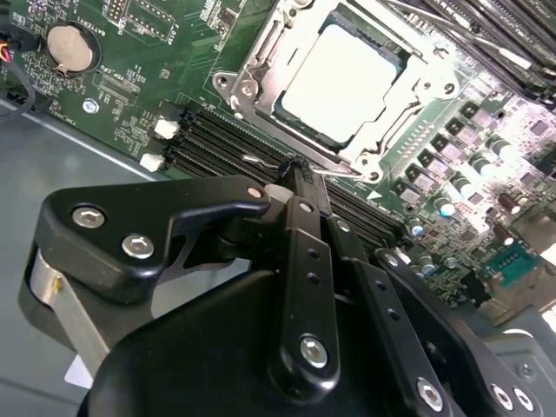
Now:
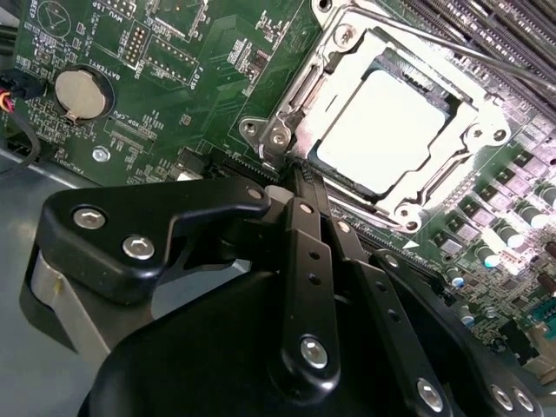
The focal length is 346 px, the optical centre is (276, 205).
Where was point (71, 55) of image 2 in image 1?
[61, 12]
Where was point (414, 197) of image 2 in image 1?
[374, 148]
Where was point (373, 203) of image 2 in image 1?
[336, 153]
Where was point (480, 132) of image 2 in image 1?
[430, 85]
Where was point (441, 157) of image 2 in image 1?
[396, 109]
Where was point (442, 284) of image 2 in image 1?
[403, 232]
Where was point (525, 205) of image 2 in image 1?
[477, 157]
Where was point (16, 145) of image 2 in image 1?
[15, 95]
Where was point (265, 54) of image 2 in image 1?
[233, 11]
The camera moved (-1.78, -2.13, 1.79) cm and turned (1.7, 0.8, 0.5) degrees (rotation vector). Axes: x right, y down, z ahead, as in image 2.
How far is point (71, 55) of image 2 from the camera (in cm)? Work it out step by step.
Match in image 1: (61, 12)
Lens distortion: small
With the camera's turn undone = (61, 12) rotated by (-1.7, -0.8, -0.5) degrees = (56, 26)
Disparity in y = 26 - 55 = -29 px
Pixels from centre = 26 - 205 = -179 px
Depth = (focal length · move down - pixels from centre · move ahead) / disparity = (346 · (-2.13) - (-179) · 1.79) / (-29) = (-736.98 - (-320.41)) / (-29) = -416.57 / (-29) = 14.4 cm
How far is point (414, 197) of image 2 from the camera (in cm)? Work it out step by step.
Match in image 1: (374, 148)
Lens distortion: small
With the camera's turn undone = (374, 148) rotated by (-1.7, -0.8, -0.5) degrees = (368, 158)
Disparity in x = 368 - 414 = -46 px
Pixels from centre = 368 - 276 = 92 px
Depth = (focal length · move right - pixels from centre · move ahead) / disparity = (346 · (-1.78) - 92 · 1.79) / (-46) = (-615.88 - 164.68) / (-46) = -780.56 / (-46) = 17.0 cm
